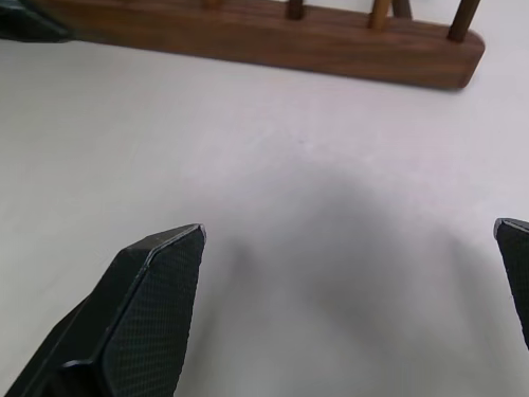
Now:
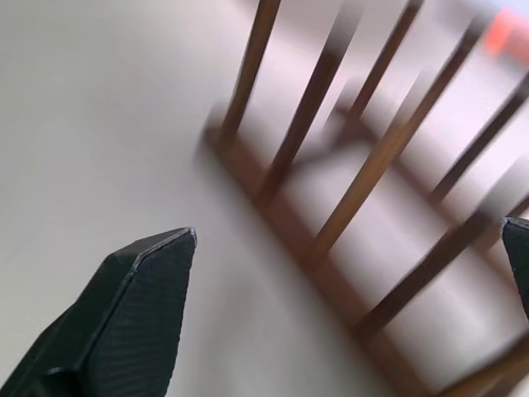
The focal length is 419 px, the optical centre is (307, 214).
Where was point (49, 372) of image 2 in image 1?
on the gripper
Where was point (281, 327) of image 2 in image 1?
[154, 120]
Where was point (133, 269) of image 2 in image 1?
on the gripper
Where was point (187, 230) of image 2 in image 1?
on the gripper
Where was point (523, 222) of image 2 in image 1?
on the gripper
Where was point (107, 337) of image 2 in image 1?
on the gripper
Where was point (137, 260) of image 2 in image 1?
on the gripper
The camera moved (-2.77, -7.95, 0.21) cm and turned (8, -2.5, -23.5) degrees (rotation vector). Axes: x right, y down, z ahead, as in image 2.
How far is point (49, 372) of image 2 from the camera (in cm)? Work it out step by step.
Same point in image 1: it moves with the camera, so can't triangulate
Depth by eye ≈ 5.7 cm
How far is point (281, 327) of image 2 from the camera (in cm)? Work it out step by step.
Same point in image 1: (154, 120)
Lens distortion: small
With the camera's turn undone = (154, 120) rotated by (-8, 2.5, 23.5) degrees = (214, 132)
Disparity in y = 132 - 327 = -195 px
Pixels from centre = 132 - 214 = -82 px
Depth = (focal length · move down - pixels from centre · move ahead) / disparity = (419 · (-7.95) - (-82) · 0.21) / (-195) = (-3331.05 - (-17.22)) / (-195) = -3313.83 / (-195) = 17.0 cm
